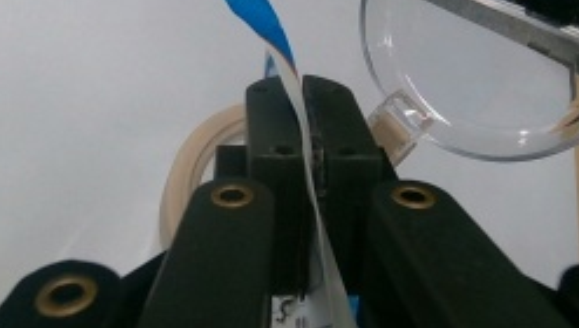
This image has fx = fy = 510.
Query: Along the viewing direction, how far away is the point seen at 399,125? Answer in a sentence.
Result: The point seen at 399,125 sits about 179 millimetres away.
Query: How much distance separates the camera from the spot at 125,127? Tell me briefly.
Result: Estimated at 260 millimetres.
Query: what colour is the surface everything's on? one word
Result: White
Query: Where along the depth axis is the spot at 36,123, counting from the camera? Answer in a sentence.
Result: The spot at 36,123 sits about 246 millimetres away.
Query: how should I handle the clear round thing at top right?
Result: Gently, in case it's breakable
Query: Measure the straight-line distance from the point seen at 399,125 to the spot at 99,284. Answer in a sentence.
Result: I get 134 millimetres.
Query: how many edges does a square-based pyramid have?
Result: 8 edges
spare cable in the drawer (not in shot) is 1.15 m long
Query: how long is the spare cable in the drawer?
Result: 1.15 m
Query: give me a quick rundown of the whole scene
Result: Black gripper jaws with brass-coloured rings at the joints are closed on a thin blue and white strip. Behind them is a beige ring-shaped object, and a clear round object with a squarish tab sits at the upper right. The background is plain and pale.
